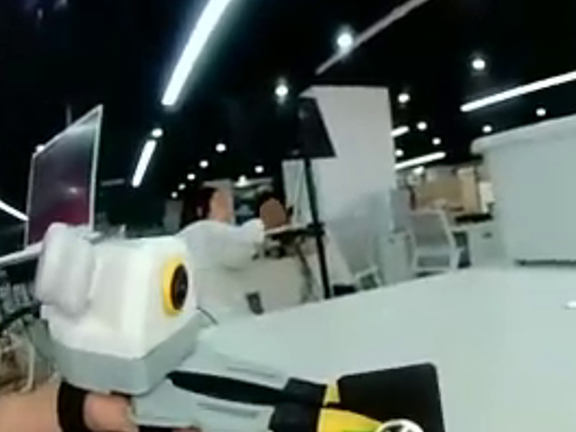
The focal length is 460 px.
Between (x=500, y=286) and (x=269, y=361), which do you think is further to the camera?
(x=500, y=286)

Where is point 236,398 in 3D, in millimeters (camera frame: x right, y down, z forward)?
(-30, 89, 221)

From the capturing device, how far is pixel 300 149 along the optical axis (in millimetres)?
2040

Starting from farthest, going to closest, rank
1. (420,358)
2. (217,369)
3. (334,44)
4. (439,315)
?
(334,44), (439,315), (420,358), (217,369)

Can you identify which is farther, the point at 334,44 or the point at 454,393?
the point at 334,44

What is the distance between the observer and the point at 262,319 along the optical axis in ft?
2.380

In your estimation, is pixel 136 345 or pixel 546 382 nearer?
pixel 136 345

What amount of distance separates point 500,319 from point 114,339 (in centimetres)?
41.7

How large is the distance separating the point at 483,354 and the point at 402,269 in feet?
10.188

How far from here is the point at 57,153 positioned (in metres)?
0.894

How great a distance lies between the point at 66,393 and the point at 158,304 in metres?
0.067

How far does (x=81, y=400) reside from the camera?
0.631 ft

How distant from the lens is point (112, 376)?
0.609 feet

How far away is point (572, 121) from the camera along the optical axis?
685 mm

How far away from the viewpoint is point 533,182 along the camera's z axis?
0.796 meters

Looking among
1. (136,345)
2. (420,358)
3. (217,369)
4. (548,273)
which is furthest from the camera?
(548,273)

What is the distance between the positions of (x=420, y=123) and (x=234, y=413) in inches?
193.82

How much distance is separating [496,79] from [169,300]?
497.5cm

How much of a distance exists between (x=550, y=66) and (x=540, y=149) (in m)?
4.246

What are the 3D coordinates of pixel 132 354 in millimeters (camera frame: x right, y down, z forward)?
(-70, 55, 184)

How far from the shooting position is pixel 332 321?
1.996ft

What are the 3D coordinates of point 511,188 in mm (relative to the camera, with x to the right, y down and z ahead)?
(444, -63, 850)

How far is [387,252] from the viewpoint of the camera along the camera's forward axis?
3.436m
